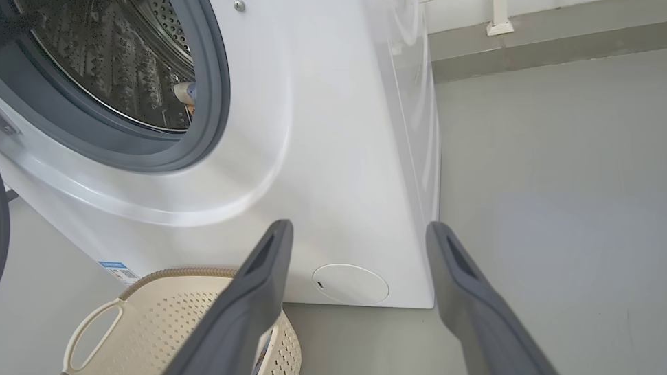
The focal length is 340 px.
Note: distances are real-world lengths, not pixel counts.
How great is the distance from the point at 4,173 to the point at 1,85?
16.5cm

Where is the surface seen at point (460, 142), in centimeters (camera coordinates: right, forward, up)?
(28.7, 73.8, 10.2)

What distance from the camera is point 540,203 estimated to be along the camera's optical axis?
553mm

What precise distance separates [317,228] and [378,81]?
7.87 inches

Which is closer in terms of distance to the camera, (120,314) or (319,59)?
(319,59)

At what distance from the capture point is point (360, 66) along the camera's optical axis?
246 mm

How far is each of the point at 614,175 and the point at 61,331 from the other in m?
1.115

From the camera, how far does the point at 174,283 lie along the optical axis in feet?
1.769

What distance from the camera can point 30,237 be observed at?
106.0 cm

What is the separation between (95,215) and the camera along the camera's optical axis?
0.501 meters

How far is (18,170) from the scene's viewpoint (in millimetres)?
470

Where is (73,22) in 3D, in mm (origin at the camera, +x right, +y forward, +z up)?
(-423, 533, 269)

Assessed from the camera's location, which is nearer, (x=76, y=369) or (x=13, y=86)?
(x=13, y=86)

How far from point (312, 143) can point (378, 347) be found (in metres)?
0.324

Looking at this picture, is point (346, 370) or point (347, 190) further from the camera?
point (346, 370)

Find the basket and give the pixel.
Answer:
[184, 341]

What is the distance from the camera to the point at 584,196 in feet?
1.758

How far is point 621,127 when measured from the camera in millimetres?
612
